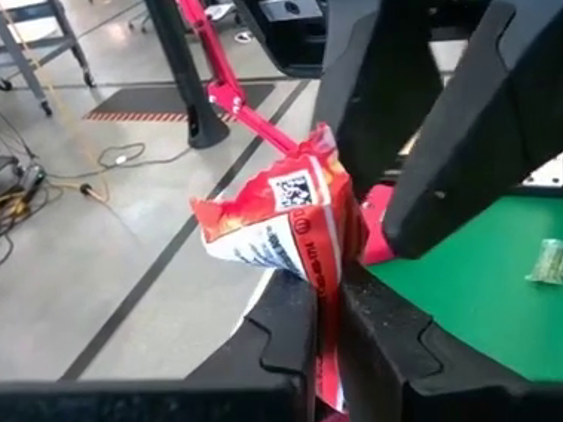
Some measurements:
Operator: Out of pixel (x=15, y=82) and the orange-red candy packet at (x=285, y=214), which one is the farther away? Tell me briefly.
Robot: Pixel (x=15, y=82) sits farther back.
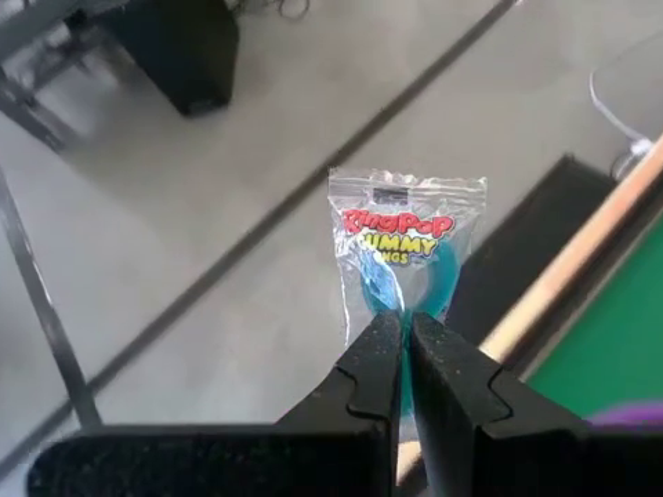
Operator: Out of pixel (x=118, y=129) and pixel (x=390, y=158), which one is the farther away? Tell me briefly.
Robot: Pixel (x=118, y=129) sits farther back.
